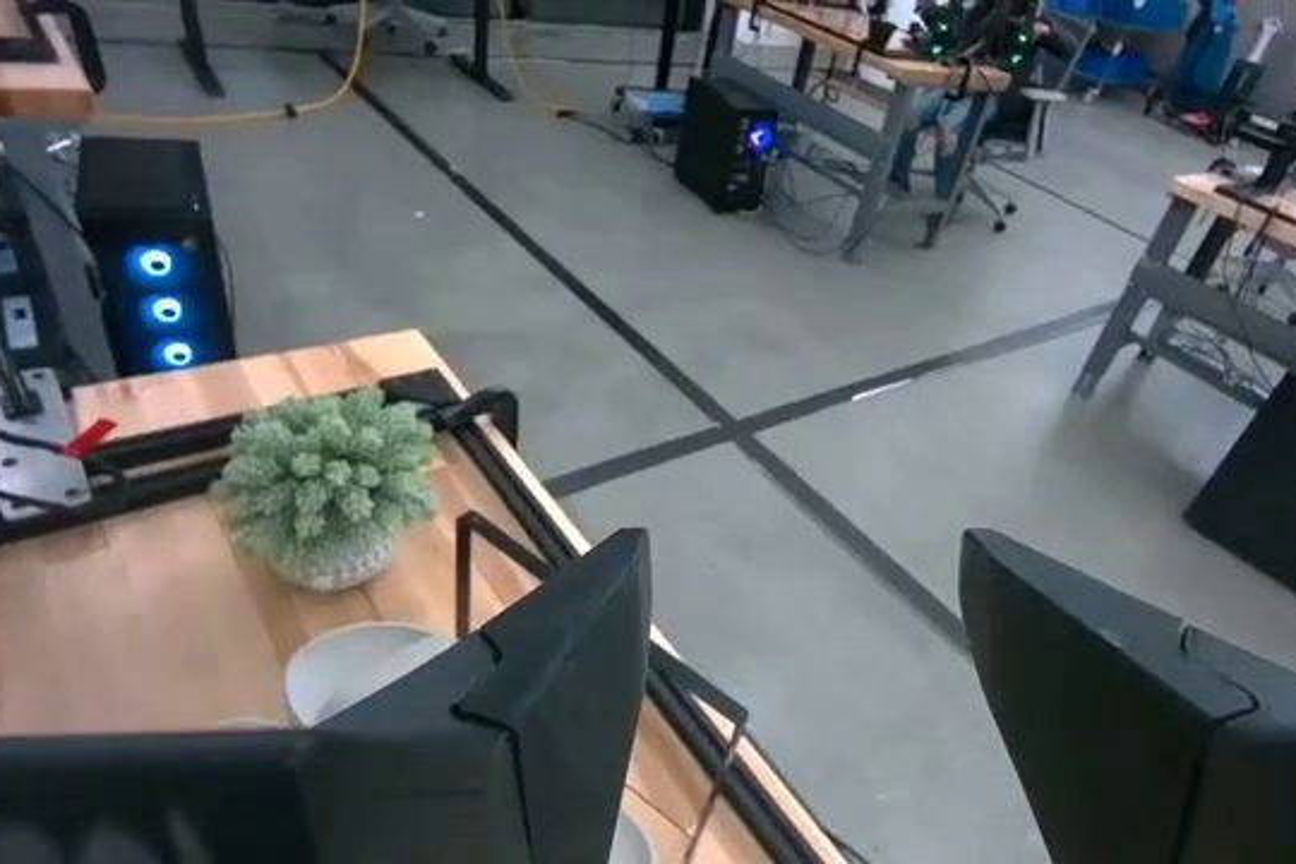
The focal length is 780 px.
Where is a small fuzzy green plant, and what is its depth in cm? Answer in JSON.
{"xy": [320, 490], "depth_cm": 53.0}
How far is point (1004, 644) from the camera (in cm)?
9.6
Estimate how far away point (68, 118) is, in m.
1.260
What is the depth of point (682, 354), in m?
2.683
